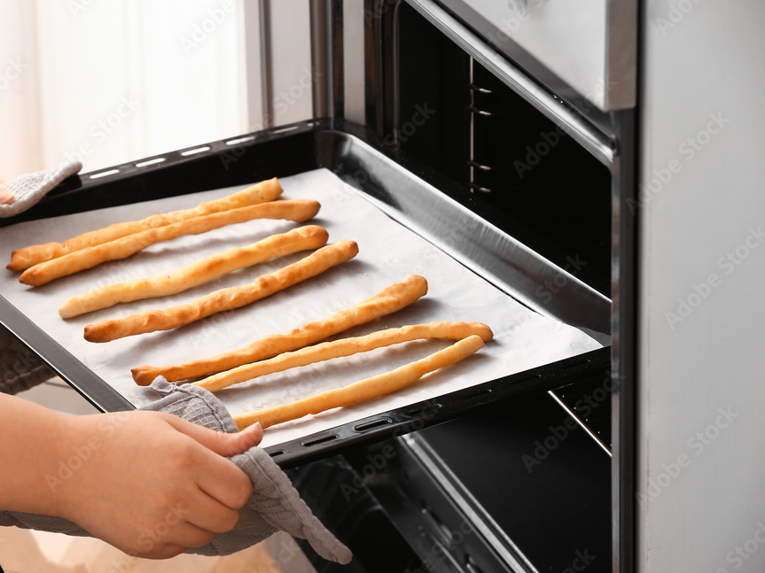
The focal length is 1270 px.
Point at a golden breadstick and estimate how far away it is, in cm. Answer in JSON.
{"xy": [164, 234], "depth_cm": 87.7}
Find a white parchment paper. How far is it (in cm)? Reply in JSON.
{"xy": [284, 306], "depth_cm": 82.4}
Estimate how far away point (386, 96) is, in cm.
93.8
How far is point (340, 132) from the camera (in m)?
0.96
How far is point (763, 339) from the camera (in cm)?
56.8
